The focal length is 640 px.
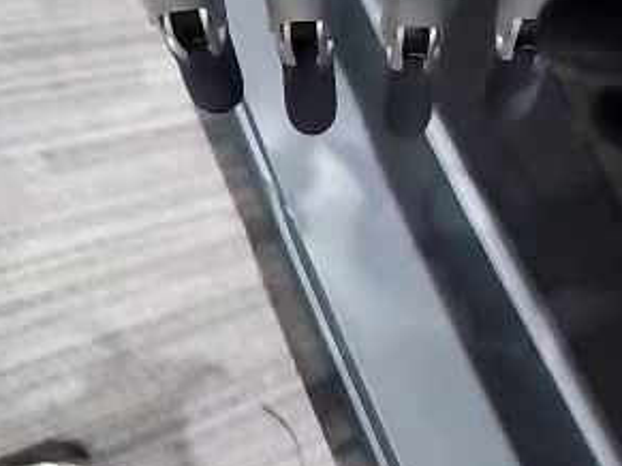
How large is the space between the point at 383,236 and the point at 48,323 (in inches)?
11.32

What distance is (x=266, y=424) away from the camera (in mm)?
579

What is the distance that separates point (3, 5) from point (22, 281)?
27.0 centimetres

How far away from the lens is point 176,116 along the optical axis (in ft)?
2.187

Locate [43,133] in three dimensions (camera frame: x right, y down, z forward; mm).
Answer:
(-237, -87, 623)

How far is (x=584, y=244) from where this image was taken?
585mm

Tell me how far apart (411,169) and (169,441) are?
0.308 m

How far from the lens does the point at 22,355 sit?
55.0cm

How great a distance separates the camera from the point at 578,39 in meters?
0.069

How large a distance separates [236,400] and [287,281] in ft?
0.404

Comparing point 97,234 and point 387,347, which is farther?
point 97,234

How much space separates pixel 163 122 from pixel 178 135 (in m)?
0.018

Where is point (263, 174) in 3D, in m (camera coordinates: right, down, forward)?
(-0.036, -0.046, 0.525)

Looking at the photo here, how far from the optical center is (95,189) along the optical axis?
617 mm

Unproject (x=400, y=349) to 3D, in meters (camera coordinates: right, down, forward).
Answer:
(0.071, 0.092, 0.503)

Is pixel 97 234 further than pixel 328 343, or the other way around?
pixel 97 234

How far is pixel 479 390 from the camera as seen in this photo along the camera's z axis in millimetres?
512

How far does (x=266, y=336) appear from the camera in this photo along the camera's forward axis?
0.607 m

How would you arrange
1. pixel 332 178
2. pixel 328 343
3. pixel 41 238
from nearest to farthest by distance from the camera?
1. pixel 328 343
2. pixel 332 178
3. pixel 41 238

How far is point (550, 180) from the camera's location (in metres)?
0.598

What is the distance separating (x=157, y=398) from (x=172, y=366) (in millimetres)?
30

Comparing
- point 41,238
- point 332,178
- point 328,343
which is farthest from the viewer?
point 41,238
